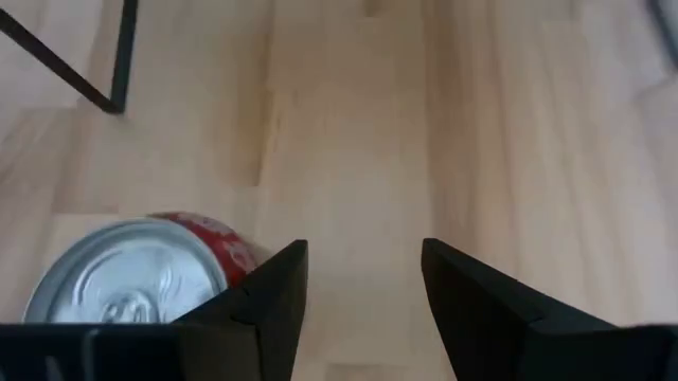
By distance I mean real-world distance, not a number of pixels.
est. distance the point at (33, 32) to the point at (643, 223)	453 mm.
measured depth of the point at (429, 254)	98 mm.
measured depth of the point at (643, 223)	208 mm.
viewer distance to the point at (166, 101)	243 mm.
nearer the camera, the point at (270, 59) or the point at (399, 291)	The point at (399, 291).
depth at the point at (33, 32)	265 mm.
